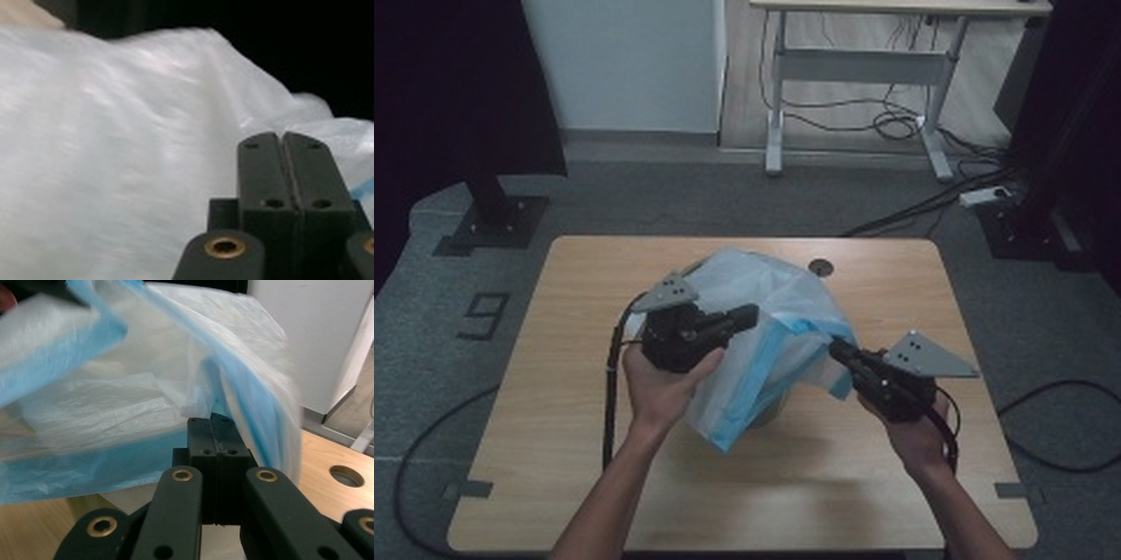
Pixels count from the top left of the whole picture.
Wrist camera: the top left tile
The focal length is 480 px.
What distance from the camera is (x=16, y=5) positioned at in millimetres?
2377

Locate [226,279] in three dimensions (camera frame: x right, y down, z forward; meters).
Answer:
(0.006, 0.020, 0.069)

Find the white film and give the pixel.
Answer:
(0, 198)

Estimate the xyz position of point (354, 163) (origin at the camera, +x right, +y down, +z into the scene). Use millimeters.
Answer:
(52, 7, 143)

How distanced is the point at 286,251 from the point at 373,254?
17mm

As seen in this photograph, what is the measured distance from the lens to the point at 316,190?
0.297 ft

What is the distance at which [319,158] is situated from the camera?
10.5 centimetres

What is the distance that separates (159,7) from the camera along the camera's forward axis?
160.7 cm

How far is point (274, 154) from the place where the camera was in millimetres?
110

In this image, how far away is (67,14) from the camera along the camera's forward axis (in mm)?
1914

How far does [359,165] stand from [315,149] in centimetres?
3.8

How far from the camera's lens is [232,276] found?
6.9 cm

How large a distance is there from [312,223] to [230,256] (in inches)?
0.72

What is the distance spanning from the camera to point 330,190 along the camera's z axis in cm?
9.0
